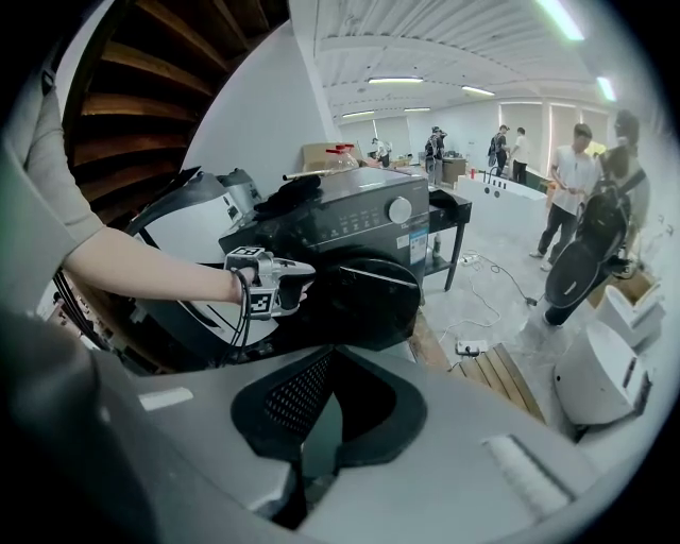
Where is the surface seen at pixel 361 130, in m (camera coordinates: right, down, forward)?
(0.775, -4.878, 4.643)

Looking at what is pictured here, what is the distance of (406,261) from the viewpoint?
0.472 meters

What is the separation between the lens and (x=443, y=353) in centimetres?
72.8

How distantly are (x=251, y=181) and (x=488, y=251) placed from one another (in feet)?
8.781

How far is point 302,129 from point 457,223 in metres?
1.567

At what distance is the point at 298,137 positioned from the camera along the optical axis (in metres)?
1.274

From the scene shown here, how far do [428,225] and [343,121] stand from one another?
6.232 metres

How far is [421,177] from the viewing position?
0.351 meters

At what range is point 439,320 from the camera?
1128 millimetres

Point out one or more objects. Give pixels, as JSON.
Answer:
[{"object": "round door", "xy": [372, 303]}]

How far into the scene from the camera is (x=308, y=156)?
4.333ft

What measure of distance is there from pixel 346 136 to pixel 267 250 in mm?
6288

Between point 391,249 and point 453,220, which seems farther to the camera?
point 453,220

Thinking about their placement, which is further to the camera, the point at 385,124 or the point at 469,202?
the point at 385,124

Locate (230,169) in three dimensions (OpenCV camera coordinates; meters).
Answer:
(-1.108, -0.988, 1.280)

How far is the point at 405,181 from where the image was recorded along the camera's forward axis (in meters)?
0.349

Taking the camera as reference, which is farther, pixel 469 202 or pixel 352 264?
pixel 469 202

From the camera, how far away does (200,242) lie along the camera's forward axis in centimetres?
50.6
